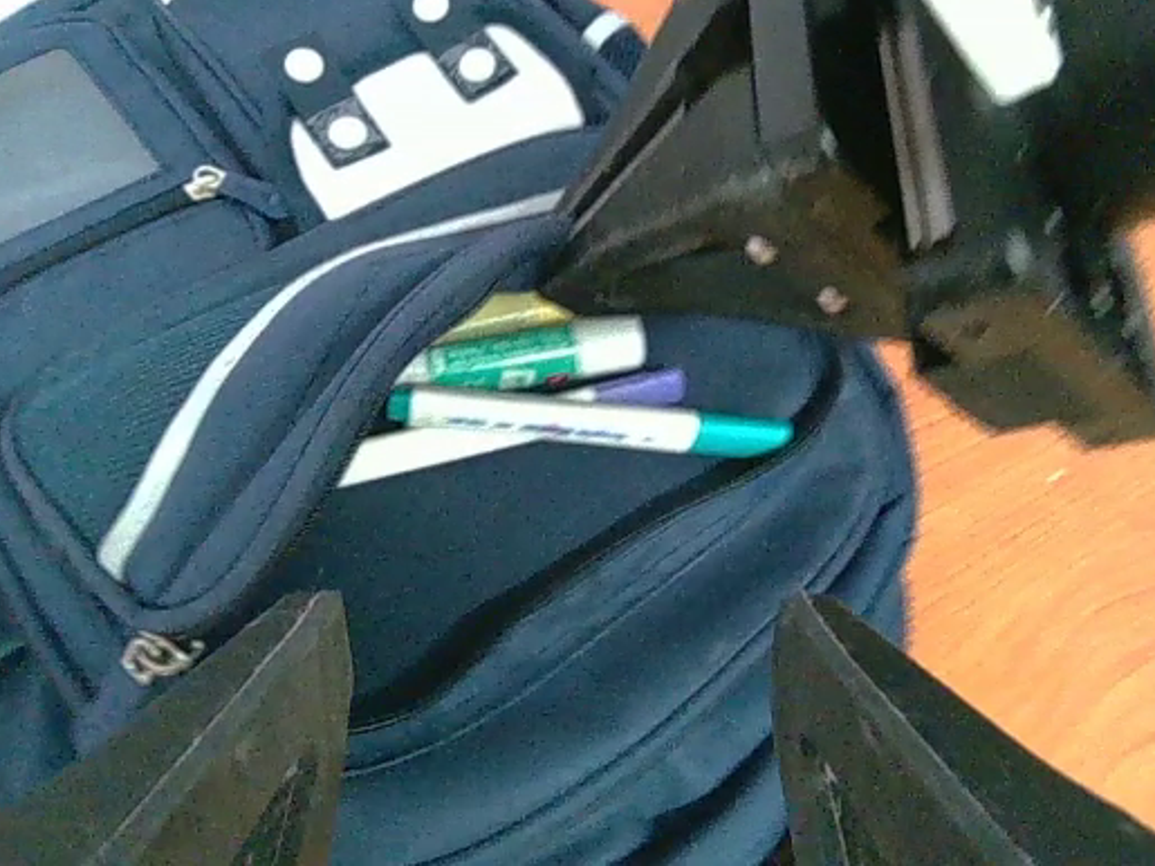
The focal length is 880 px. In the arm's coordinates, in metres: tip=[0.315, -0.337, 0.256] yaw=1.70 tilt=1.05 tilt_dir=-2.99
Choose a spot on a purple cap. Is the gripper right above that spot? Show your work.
Purple cap: at (662, 384)
Where the gripper would land: (592, 813)
Gap right in the image ≈ 0.025 m
Gap up in the image ≈ 0.122 m
Image right, in the arm's axes = (cos(yaw), sin(yaw)) = (cos(1.70), sin(1.70)) = (-0.129, 0.992)
Image up, in the arm's axes = (-sin(yaw), cos(yaw)) = (-0.992, -0.129)
Move = gap right × image right + gap up × image up = 0.025 × (-0.129, 0.992) + 0.122 × (-0.992, -0.129) = (-0.124, 0.009) m
Target = tip + move = (0.315, -0.337) + (-0.124, 0.009) = (0.191, -0.328) m
Length of the move = √((-0.124)² + 0.009²) = 0.124 m
Lined up (within 0.02 m)? 0.124 ≥ 0.02, so no
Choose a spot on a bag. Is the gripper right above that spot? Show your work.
Bag: at (164, 225)
Where the gripper would land: (592, 813)
Gap right in the image ≈ -0.155 m
Gap up in the image ≈ 0.192 m
Image right, in the arm's axes = (cos(yaw), sin(yaw)) = (cos(1.70), sin(1.70)) = (-0.129, 0.992)
Image up, in the arm's axes = (-sin(yaw), cos(yaw)) = (-0.992, -0.129)
Move = gap right × image right + gap up × image up = -0.155 × (-0.129, 0.992) + 0.192 × (-0.992, -0.129) = (-0.170, -0.179) m
Target = tip + move = (0.315, -0.337) + (-0.170, -0.179) = (0.145, -0.516) m
Length of the move = √((-0.170)² + (-0.179)²) = 0.247 m
Lined up (within 0.02 m)? 0.247 ≥ 0.02, so no
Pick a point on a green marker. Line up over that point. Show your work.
Green marker: at (557, 355)
Where the gripper would land: (592, 813)
Gap right in the image ≈ -0.009 m
Gap up in the image ≈ 0.127 m
Image right, in the arm's axes = (cos(yaw), sin(yaw)) = (cos(1.70), sin(1.70)) = (-0.129, 0.992)
Image up, in the arm's axes = (-sin(yaw), cos(yaw)) = (-0.992, -0.129)
Move = gap right × image right + gap up × image up = -0.009 × (-0.129, 0.992) + 0.127 × (-0.992, -0.129) = (-0.125, -0.025) m
Target = tip + move = (0.315, -0.337) + (-0.125, -0.025) = (0.190, -0.362) m
Length of the move = √((-0.125)² + (-0.025)²) = 0.127 m
Already lined up (within 0.02 m)? 0.127 ≥ 0.02, so no
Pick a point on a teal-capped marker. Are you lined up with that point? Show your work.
Teal-capped marker: at (422, 407)
Where the gripper would land: (592, 813)
Gap right in the image ≈ -0.049 m
Gap up in the image ≈ 0.107 m
Image right, in the arm's axes = (cos(yaw), sin(yaw)) = (cos(1.70), sin(1.70)) = (-0.129, 0.992)
Image up, in the arm's axes = (-sin(yaw), cos(yaw)) = (-0.992, -0.129)
Move = gap right × image right + gap up × image up = -0.049 × (-0.129, 0.992) + 0.107 × (-0.992, -0.129) = (-0.100, -0.062) m
Target = tip + move = (0.315, -0.337) + (-0.100, -0.062) = (0.215, -0.399) m
Length of the move = √((-0.100)² + (-0.062)²) = 0.118 m
Lined up (within 0.02 m)? 0.118 ≥ 0.02, so no
